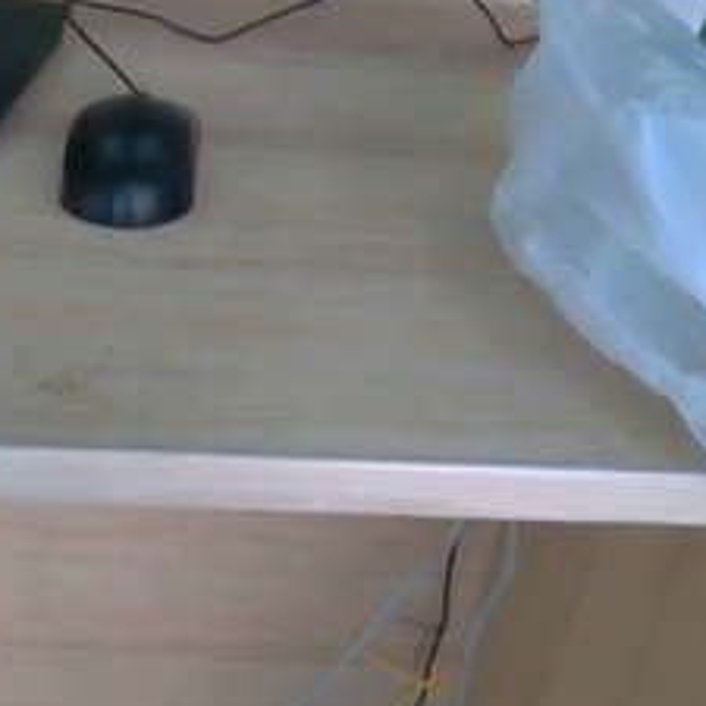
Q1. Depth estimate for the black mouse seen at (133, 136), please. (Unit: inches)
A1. approx. 15.0in

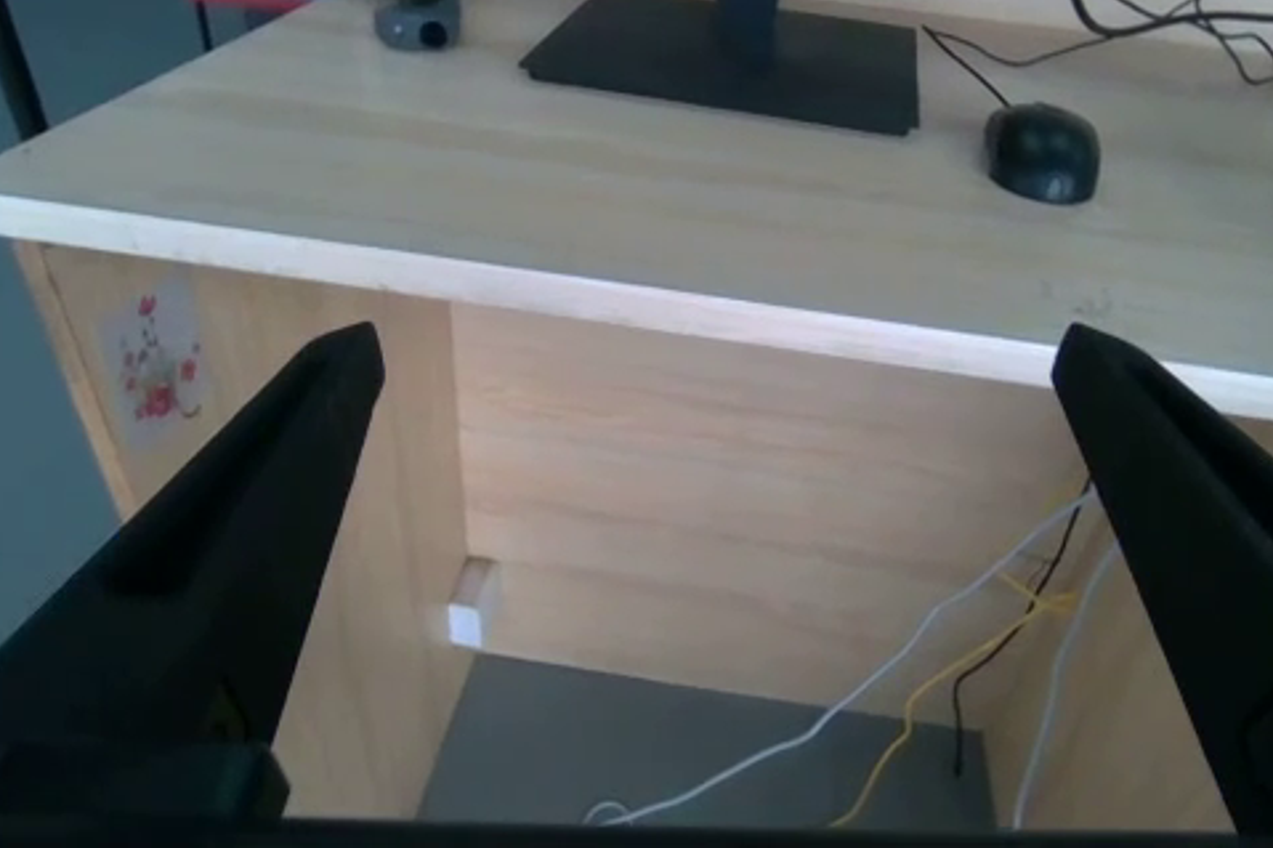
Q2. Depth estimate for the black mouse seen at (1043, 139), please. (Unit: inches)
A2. approx. 16.6in

